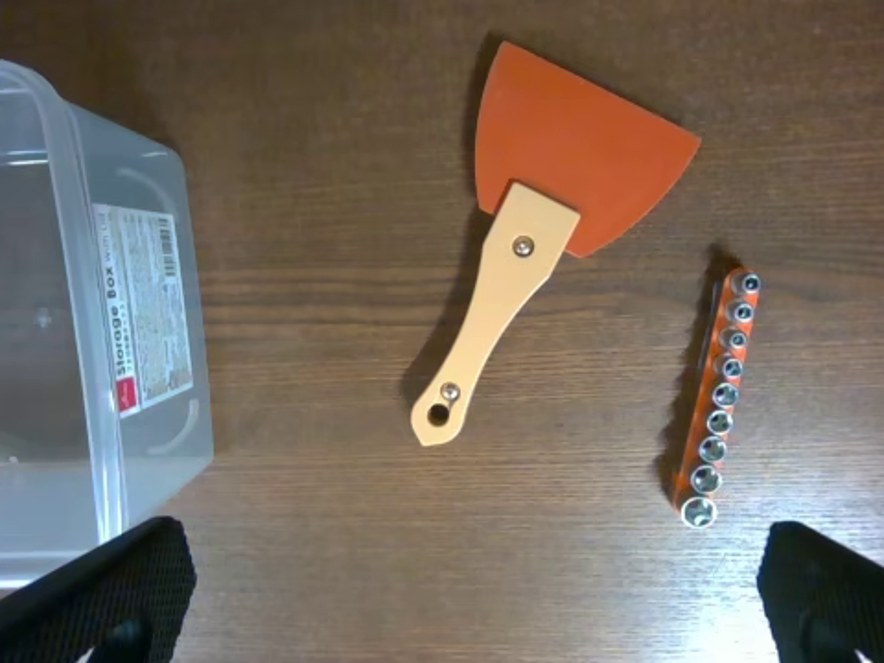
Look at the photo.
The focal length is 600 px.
Tell me if the tool tip is pointed at the tan wooden handle at (x=535, y=223) with no more than 0.04 metres of miss. Return a boolean. True
Tell me if the tool tip is pointed at the red scraper at (x=582, y=157) with no more than 0.04 metres of miss. Return a boolean. False
Quick one: lateral offset from the jaws to the container at (x=52, y=431)? Left 0.226 metres.
